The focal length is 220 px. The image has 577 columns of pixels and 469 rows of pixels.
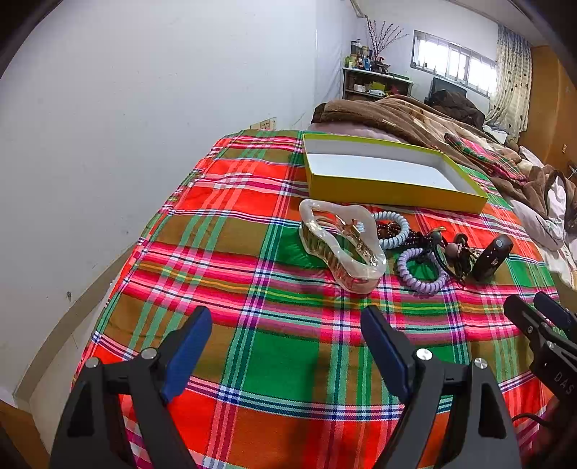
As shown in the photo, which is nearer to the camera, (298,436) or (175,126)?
(298,436)

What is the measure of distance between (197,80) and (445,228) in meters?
1.018

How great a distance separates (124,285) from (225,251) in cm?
10.4

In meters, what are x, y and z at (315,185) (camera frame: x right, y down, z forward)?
(0.032, -0.066, 0.227)

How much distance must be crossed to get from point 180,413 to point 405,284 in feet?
0.644

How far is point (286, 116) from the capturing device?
134.8 cm

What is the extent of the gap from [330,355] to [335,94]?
234.7 cm

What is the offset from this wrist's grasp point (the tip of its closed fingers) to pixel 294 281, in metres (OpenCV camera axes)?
(0.007, -0.008, 0.044)

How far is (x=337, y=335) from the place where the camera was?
5.53 inches

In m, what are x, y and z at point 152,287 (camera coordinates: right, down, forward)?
(-0.113, 0.034, 0.163)

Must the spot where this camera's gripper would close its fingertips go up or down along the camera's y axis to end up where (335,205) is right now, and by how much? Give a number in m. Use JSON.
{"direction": "up", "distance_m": 0.071}

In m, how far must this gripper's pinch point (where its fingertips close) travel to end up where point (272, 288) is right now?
0.039

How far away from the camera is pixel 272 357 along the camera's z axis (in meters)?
0.129

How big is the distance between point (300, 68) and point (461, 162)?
1.347 metres

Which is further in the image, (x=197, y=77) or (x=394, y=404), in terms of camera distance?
(x=197, y=77)

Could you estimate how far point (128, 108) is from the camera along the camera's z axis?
0.520 m

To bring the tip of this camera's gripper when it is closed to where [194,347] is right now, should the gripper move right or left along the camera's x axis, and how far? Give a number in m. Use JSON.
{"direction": "left", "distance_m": 0.040}

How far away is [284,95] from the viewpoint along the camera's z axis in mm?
1222

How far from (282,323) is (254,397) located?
0.054m

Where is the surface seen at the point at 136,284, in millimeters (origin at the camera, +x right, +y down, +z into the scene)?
(-132, 33, 164)

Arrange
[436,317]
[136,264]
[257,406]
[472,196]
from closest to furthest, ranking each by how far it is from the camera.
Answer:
[257,406] < [436,317] < [136,264] < [472,196]

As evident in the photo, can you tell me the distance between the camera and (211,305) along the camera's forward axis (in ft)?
0.510

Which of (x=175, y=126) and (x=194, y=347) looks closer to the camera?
(x=194, y=347)

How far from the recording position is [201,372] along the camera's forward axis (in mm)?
119

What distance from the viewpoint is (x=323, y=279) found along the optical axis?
17.5 centimetres

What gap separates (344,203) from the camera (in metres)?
0.242

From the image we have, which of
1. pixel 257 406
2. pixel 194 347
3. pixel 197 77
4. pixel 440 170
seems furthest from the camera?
pixel 197 77
